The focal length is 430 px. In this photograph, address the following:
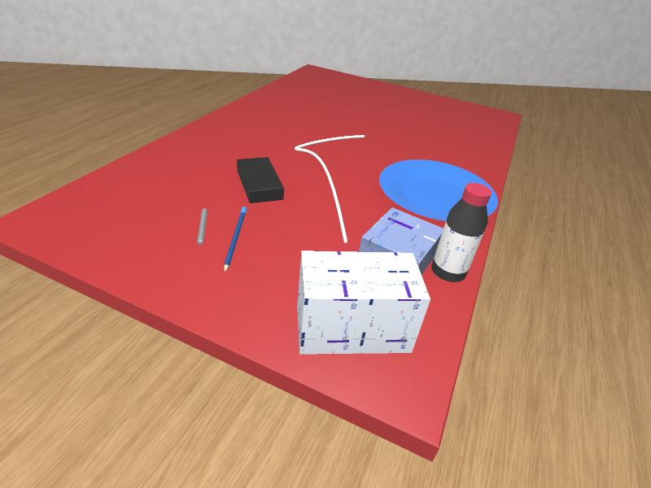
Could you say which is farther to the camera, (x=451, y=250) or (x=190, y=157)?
(x=190, y=157)

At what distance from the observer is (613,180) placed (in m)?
2.266

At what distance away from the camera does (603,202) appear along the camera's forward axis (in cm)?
207.3

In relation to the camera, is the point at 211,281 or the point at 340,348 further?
the point at 211,281

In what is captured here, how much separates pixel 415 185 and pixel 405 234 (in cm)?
20.6

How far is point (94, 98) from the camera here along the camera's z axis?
247.8 cm

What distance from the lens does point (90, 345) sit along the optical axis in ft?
3.820

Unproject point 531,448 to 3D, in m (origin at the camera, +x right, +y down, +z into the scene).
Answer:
(0.509, 0.505, 1.051)

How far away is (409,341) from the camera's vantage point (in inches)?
17.22

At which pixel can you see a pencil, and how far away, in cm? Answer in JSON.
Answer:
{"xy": [234, 239], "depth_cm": 56.1}

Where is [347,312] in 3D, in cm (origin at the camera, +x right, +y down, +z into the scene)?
(2.1, 6.5, 40.2)

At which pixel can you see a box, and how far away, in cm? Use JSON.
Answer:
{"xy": [403, 237], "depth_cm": 54.0}

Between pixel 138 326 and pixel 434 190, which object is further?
pixel 138 326

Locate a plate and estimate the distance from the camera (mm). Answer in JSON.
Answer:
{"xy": [429, 186], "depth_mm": 727}

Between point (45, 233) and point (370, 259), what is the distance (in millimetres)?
420

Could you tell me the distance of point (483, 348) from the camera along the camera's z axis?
128.5 cm

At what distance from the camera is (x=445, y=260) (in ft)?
1.745

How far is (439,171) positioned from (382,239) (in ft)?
0.955

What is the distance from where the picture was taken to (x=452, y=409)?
111.5cm

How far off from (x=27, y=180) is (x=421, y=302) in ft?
6.269
